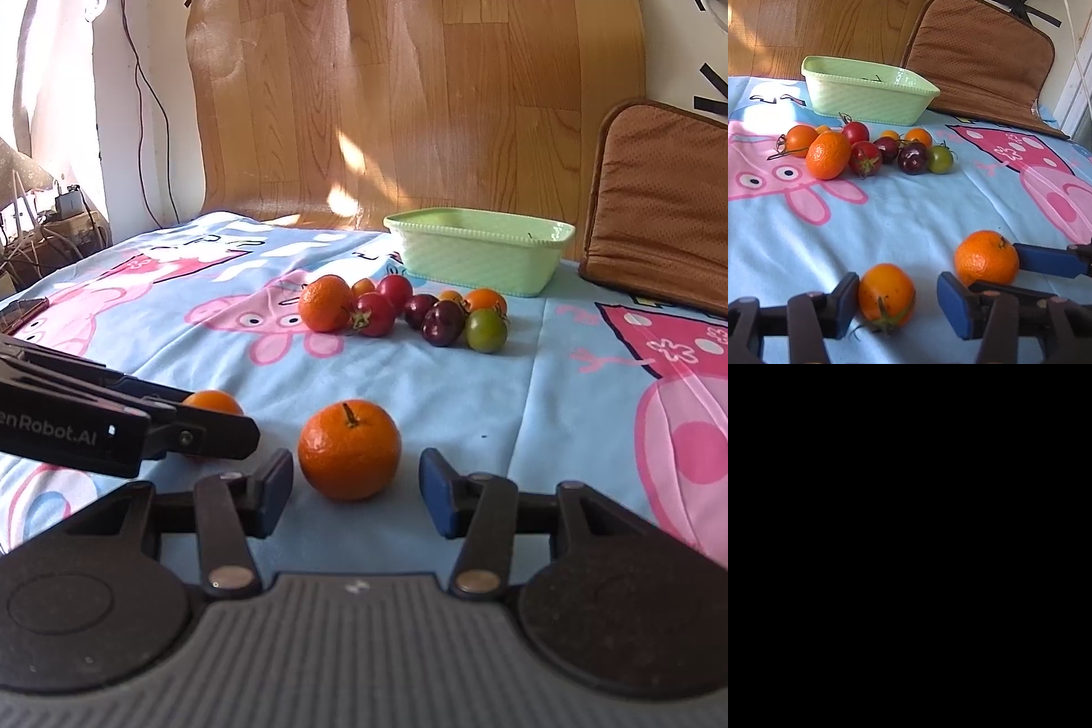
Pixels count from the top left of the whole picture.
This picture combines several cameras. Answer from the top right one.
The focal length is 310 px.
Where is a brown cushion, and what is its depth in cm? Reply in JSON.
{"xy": [983, 56], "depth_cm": 58.4}
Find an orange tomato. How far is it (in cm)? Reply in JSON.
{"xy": [886, 296], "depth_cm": 13.8}
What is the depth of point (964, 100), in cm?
58.2
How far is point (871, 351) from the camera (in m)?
0.14
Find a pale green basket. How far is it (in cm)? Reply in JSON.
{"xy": [869, 98], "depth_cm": 33.7}
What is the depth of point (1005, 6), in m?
0.54
